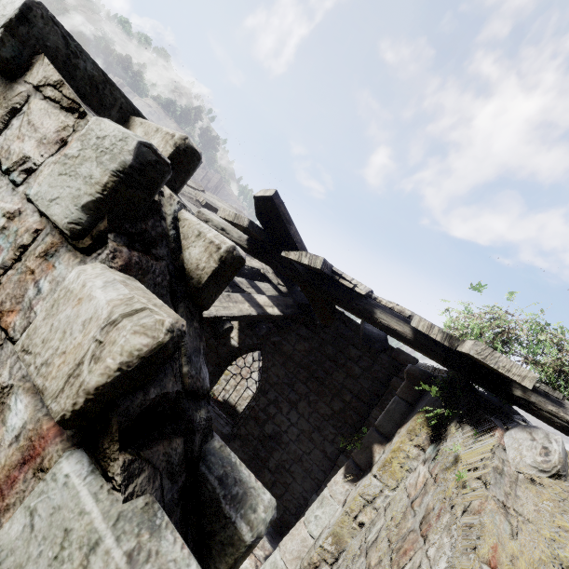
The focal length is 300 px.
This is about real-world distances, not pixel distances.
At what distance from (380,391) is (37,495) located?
31.7 feet

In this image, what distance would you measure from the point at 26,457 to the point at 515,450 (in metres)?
3.67

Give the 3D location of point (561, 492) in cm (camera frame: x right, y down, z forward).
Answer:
(236, 177, 254)

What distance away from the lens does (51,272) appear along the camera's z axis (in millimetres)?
1131

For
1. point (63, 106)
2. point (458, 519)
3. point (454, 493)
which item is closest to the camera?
point (63, 106)

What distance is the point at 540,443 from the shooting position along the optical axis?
9.05ft

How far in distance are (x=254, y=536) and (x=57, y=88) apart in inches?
84.4

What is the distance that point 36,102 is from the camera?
1445 millimetres

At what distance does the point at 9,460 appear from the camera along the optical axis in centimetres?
95

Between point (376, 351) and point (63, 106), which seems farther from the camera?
point (376, 351)

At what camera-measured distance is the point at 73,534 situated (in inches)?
30.6

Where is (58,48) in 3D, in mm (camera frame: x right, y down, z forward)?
(-1215, -1264, 1606)

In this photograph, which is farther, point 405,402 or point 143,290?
point 405,402

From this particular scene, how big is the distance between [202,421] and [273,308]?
5019mm

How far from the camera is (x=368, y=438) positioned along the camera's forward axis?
5.09 meters

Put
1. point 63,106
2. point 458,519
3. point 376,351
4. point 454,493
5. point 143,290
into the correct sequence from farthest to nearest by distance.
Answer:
point 376,351, point 454,493, point 458,519, point 63,106, point 143,290

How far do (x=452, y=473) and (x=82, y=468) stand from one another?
3.66 meters

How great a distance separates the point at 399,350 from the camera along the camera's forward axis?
9.40 m

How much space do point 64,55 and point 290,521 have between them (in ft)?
38.2

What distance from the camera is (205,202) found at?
846 cm

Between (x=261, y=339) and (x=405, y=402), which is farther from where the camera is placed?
(x=261, y=339)

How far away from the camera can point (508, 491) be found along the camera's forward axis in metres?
2.61

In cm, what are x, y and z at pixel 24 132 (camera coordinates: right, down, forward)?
(-123, -72, 141)
